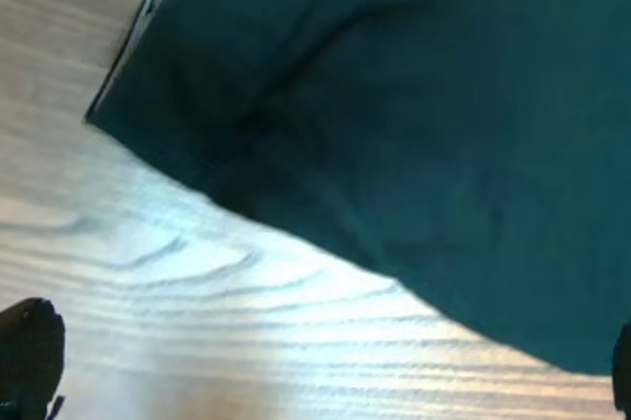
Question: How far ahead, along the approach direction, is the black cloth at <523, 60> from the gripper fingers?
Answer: 13.3 cm

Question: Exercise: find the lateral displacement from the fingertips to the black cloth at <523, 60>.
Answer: 6.7 cm to the right

